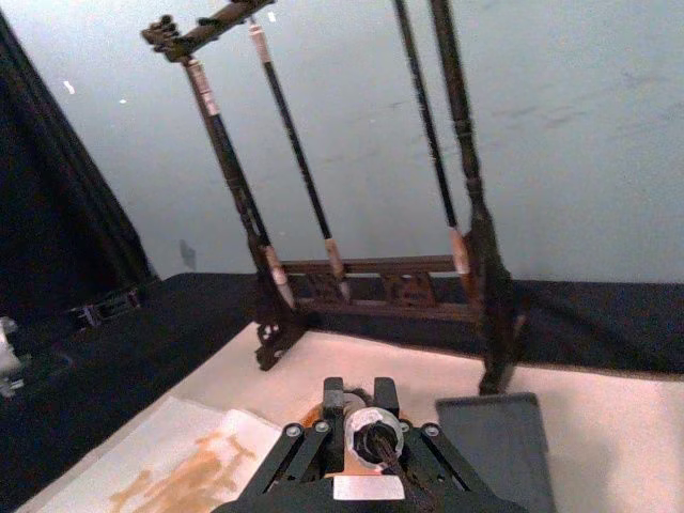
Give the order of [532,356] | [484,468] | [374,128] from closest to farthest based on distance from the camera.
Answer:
[484,468], [532,356], [374,128]

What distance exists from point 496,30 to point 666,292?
281mm

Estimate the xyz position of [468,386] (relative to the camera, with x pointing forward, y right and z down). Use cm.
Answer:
(35.0, 10.8, 10.8)

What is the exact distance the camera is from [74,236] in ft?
3.208

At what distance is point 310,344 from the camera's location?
1.627 ft

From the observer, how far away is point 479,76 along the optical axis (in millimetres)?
404

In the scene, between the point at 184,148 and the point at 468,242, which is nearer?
the point at 468,242

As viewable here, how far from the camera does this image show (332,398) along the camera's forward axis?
0.489ft

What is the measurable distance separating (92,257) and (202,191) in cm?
42.4

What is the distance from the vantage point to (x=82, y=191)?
0.971 metres

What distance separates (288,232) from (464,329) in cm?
35.6

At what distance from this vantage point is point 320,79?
1.681ft

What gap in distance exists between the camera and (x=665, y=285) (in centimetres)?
38.1

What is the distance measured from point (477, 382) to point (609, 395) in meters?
0.096

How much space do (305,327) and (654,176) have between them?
1.265 feet

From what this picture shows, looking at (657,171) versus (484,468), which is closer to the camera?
(484,468)

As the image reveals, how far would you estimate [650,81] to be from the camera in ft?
1.090

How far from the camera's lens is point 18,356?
1.347 ft

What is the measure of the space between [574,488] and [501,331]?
0.379 feet

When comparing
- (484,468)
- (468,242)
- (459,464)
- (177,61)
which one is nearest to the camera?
(459,464)

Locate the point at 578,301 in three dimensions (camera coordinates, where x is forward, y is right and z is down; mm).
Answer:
(396, 227, 43)

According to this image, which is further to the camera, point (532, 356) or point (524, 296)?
point (524, 296)

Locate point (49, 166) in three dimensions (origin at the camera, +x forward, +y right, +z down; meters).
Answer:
(0.942, -0.655, -0.205)
